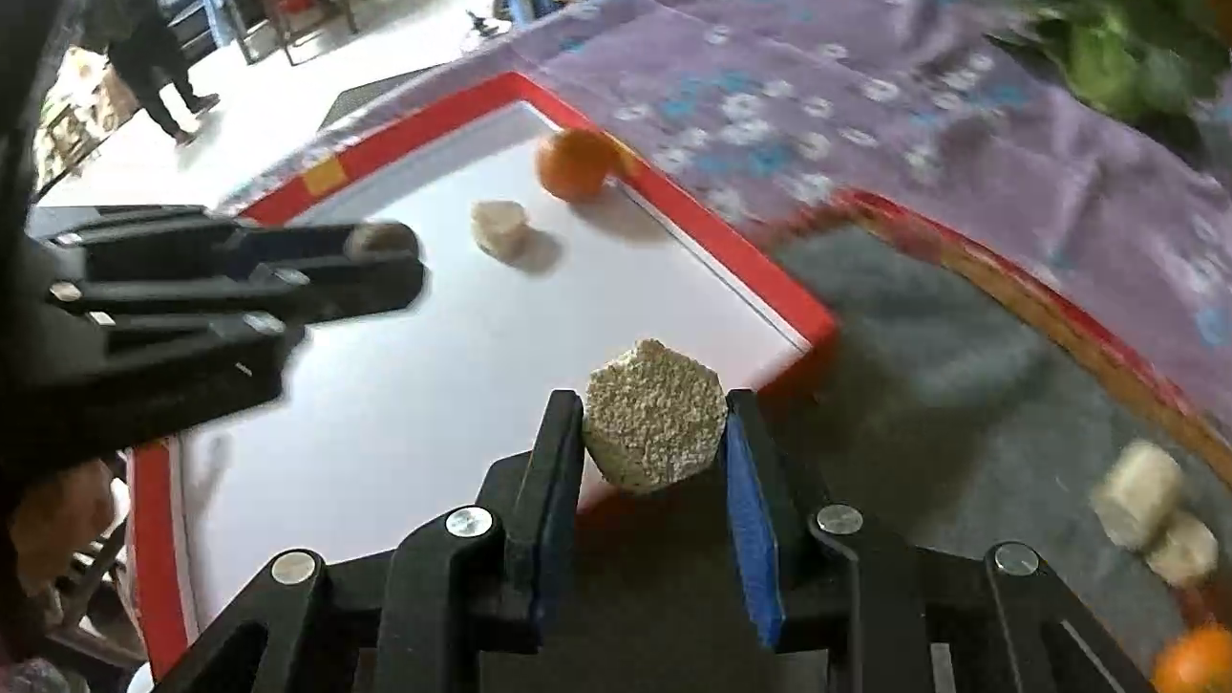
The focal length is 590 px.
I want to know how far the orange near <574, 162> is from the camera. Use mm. 265
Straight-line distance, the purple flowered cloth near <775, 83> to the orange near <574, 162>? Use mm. 151
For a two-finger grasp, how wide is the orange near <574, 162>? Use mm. 39
